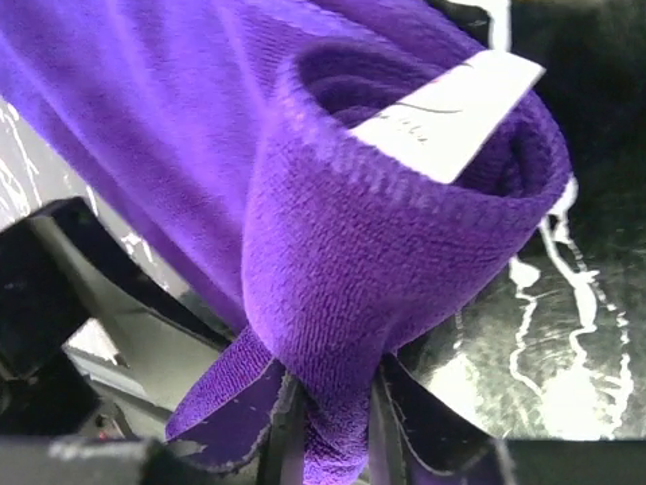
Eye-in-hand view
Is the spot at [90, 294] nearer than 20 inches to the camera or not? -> yes
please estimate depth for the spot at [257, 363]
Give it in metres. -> Maybe 0.135 metres.
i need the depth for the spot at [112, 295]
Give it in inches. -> It's roughly 8.3 inches from the lens.
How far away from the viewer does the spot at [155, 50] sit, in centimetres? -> Approximately 17.2 centimetres.
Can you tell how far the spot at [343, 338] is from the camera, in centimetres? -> The depth is 10.3 centimetres.
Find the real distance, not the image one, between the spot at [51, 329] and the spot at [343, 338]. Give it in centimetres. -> It's about 15.4 centimetres.
